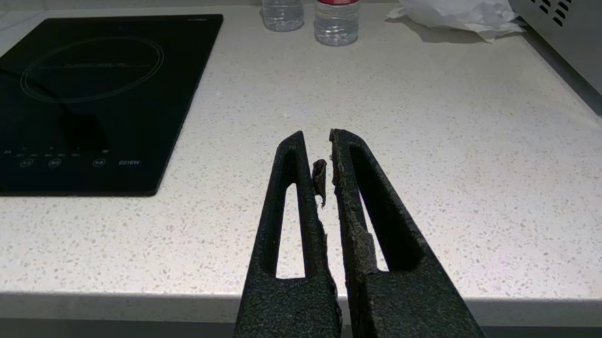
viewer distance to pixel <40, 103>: 20.7 inches
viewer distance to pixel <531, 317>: 13.0 inches
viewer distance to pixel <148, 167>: 16.9 inches
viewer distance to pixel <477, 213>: 14.9 inches
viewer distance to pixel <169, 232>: 14.6 inches
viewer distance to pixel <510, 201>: 15.3 inches
